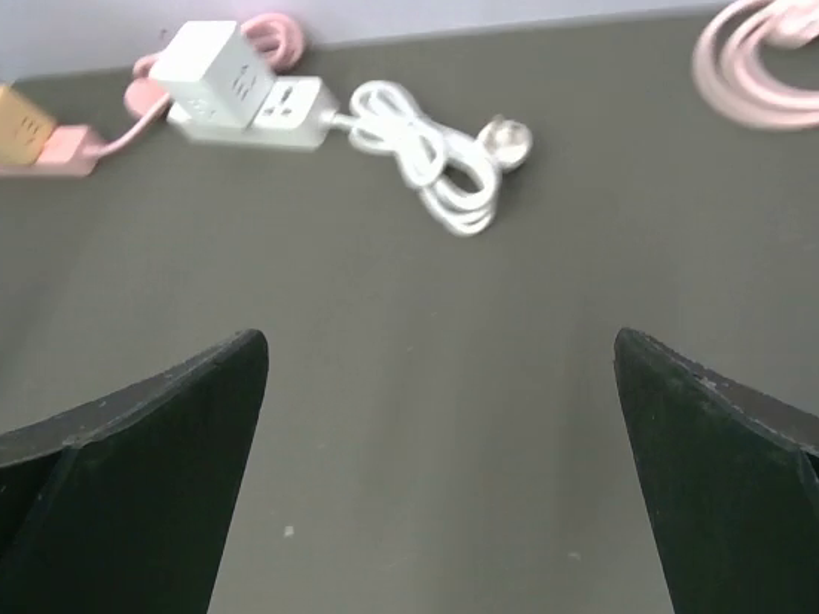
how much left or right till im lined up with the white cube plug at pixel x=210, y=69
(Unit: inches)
For the white cube plug at pixel x=210, y=69: 7.1 inches to the left.
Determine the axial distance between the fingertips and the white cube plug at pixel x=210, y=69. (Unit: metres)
Looks like 0.314 metres.
